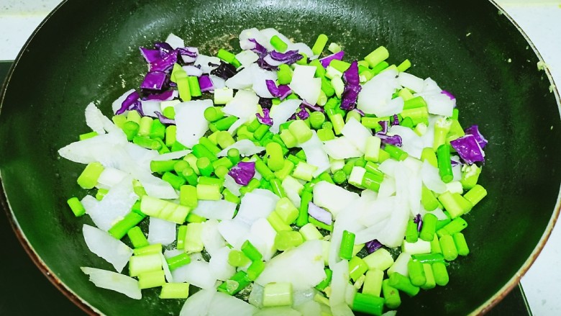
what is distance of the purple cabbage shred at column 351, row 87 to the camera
0.334 m.
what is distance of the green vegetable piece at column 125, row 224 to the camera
0.298 m.
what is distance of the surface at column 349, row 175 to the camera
0.313 m.
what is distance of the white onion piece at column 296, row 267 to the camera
0.284 m.
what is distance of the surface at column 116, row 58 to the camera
0.347 m.
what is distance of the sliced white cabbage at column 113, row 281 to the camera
0.281 m.
